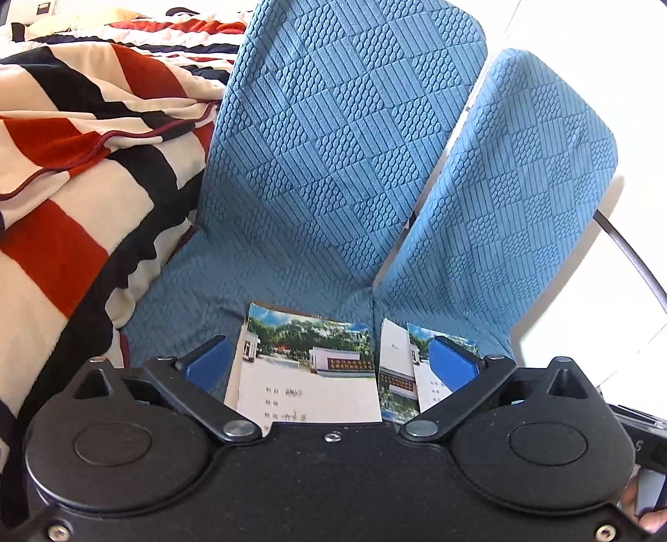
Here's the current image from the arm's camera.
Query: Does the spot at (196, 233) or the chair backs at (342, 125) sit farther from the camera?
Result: the spot at (196, 233)
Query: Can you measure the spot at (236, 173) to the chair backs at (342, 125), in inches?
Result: about 7.4 in
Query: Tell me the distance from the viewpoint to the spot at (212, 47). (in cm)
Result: about 84.6 cm
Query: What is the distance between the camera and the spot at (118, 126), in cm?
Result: about 34.1 cm
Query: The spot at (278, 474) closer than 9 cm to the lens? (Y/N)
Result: Y
